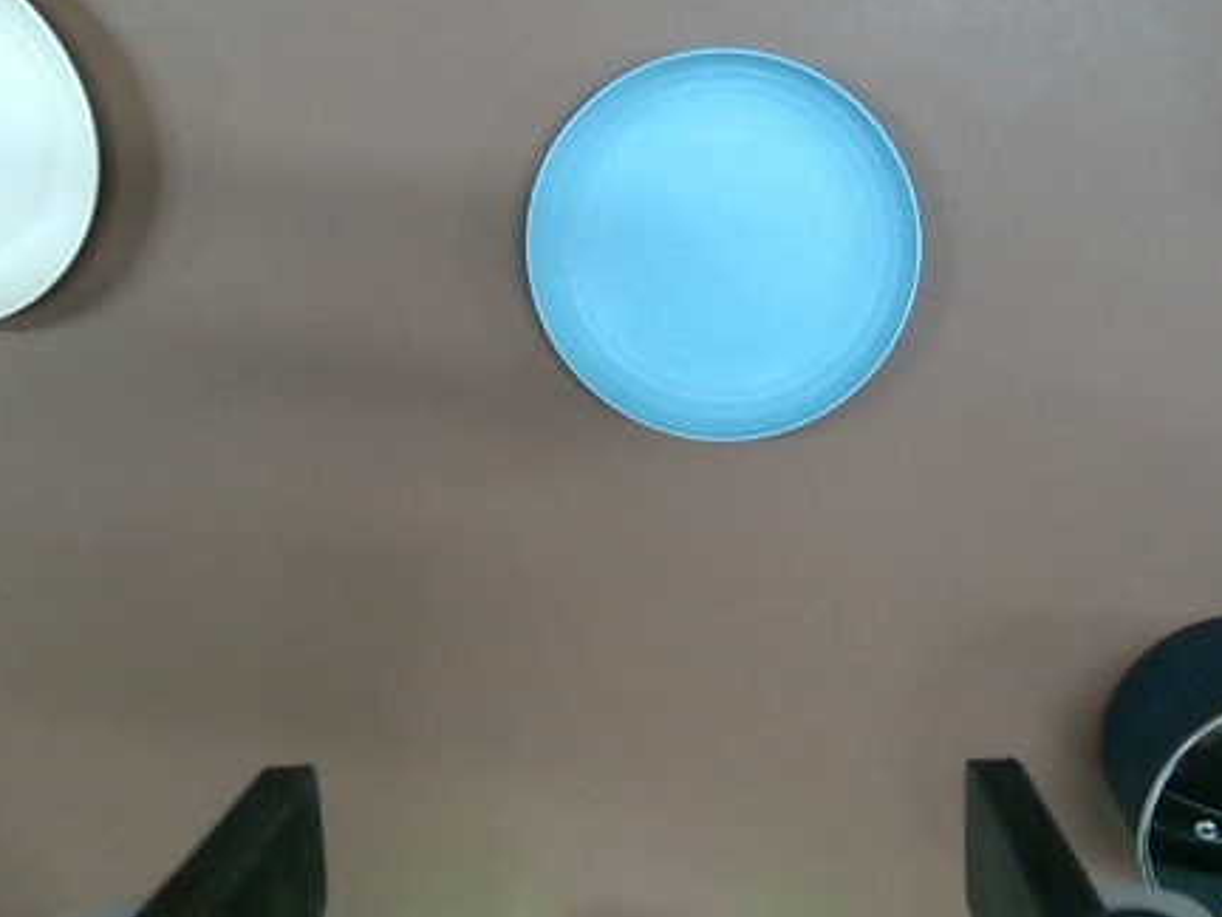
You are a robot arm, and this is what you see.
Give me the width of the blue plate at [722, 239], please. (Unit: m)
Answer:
Roughly 0.202 m.
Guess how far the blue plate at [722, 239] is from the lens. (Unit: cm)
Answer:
The depth is 57.1 cm.
